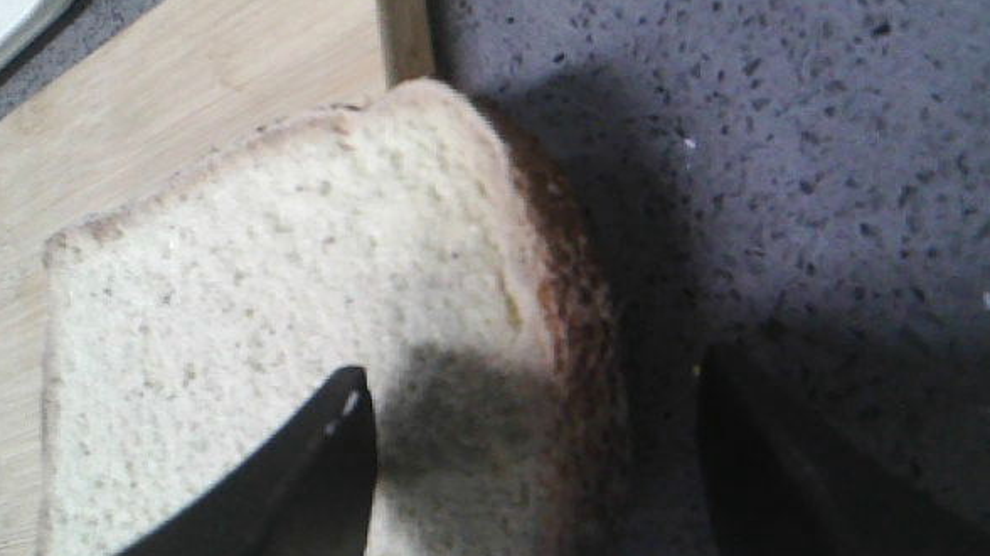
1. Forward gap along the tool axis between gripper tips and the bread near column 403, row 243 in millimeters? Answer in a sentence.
Looking down the gripper's axis, the fingertips are behind the bread near column 403, row 243 by 25 mm.
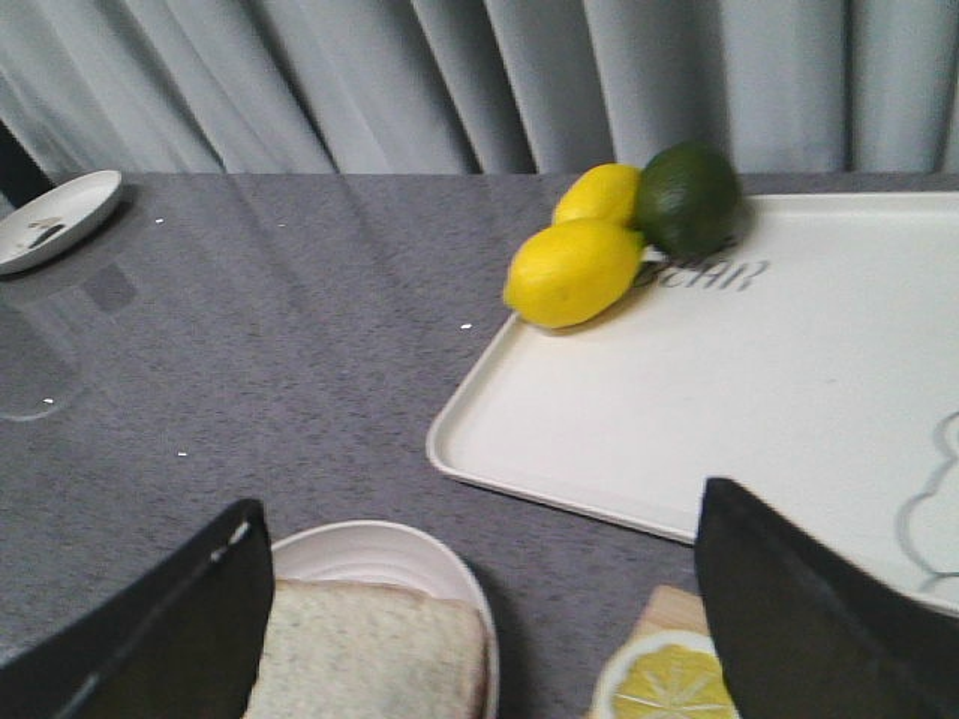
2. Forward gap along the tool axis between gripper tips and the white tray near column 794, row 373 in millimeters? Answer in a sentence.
Looking down the gripper's axis, the fingertips are behind the white tray near column 794, row 373 by 265 mm.
